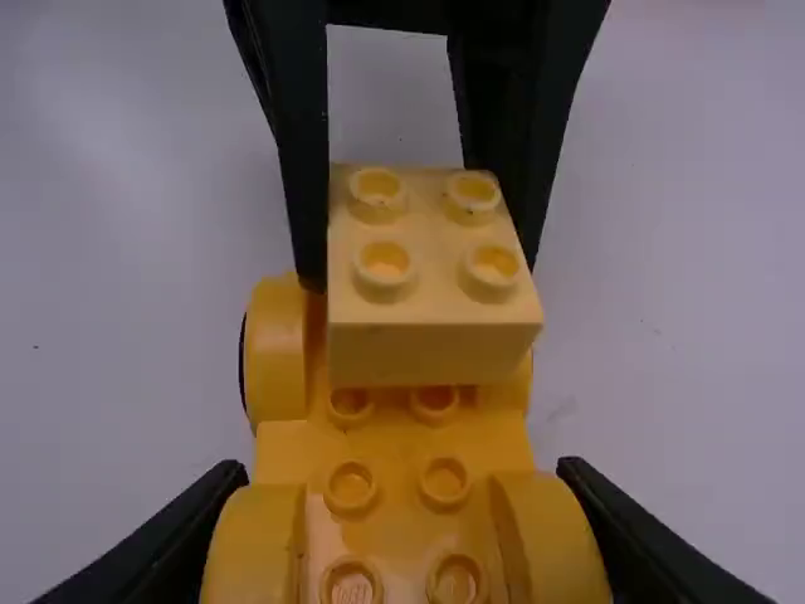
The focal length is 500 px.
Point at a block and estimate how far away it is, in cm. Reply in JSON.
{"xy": [434, 302], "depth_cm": 7.4}
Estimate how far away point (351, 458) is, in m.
0.085
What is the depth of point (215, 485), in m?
0.082
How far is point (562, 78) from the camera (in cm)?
8.1
